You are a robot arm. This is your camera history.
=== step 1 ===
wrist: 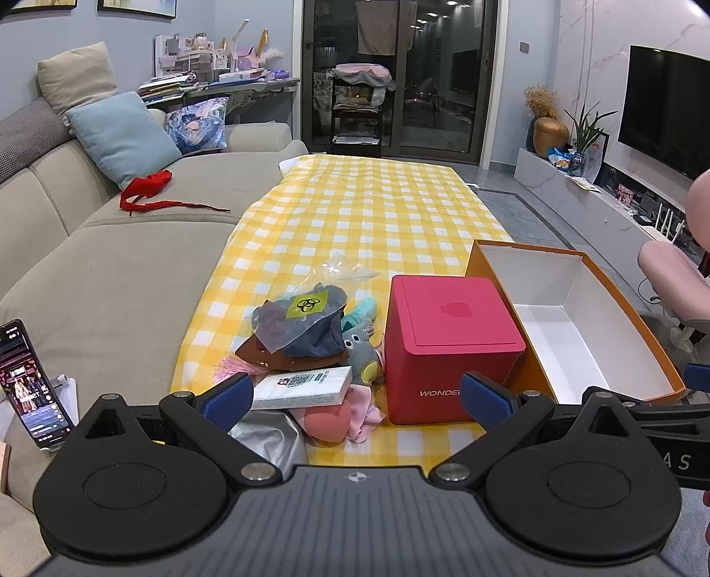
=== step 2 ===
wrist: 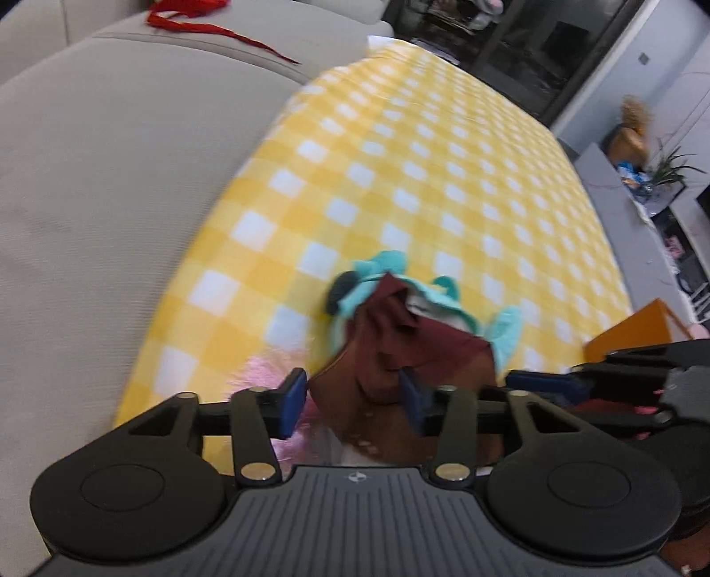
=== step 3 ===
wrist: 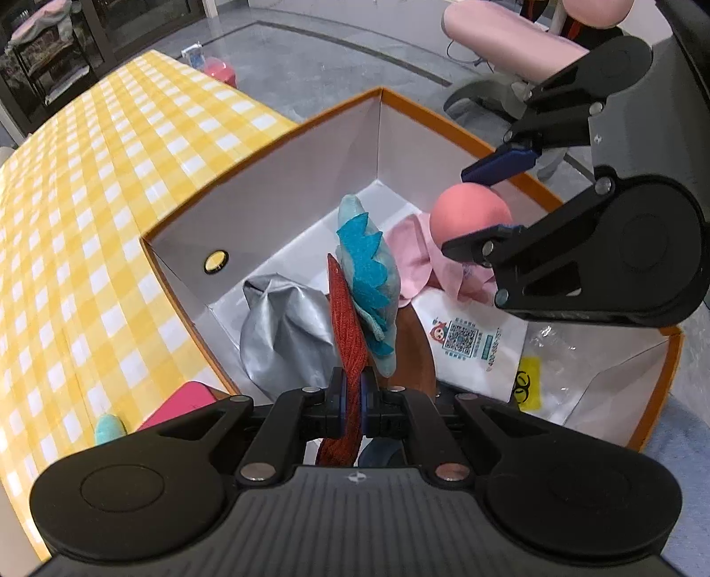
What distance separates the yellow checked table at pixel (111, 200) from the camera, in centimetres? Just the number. 33
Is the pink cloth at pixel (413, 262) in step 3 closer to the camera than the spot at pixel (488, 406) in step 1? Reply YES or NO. NO.
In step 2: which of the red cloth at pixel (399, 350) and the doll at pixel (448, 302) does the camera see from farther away doll
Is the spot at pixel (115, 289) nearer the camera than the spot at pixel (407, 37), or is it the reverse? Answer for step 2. spot at pixel (115, 289)
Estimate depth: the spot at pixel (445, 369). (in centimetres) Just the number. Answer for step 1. 28
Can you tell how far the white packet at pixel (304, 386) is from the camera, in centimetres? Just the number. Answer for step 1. 31
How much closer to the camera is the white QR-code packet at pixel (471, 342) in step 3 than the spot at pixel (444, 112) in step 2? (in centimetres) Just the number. 29
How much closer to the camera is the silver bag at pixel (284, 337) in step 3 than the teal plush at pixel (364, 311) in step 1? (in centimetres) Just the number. 24
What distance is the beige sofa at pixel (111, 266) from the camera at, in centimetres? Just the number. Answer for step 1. 56
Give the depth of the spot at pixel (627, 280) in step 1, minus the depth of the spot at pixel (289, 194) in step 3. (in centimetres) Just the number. 110
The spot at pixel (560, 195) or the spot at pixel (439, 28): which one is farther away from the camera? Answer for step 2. spot at pixel (439, 28)
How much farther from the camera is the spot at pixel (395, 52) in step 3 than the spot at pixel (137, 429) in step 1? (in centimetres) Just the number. 113
